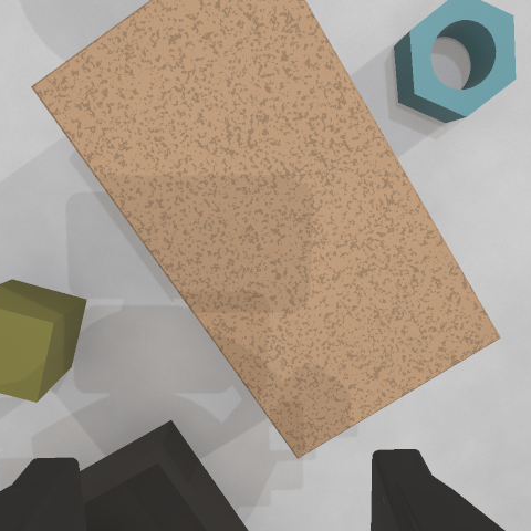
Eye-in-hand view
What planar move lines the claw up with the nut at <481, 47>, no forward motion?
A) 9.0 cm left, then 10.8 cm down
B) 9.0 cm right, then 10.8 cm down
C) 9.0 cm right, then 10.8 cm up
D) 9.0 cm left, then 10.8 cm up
C)
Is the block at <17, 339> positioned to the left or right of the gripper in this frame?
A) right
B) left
B)
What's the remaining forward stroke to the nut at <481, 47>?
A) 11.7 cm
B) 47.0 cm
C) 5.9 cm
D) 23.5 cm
A)
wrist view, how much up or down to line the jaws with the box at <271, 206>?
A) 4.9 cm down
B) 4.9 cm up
B)
